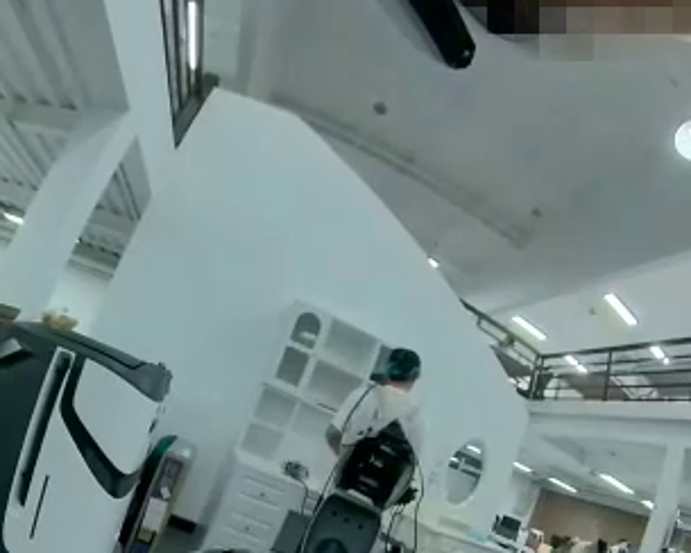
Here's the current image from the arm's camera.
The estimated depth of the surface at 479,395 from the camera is 3.14 meters.
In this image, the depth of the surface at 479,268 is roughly 7.77 meters.
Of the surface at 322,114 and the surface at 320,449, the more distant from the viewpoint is the surface at 322,114.
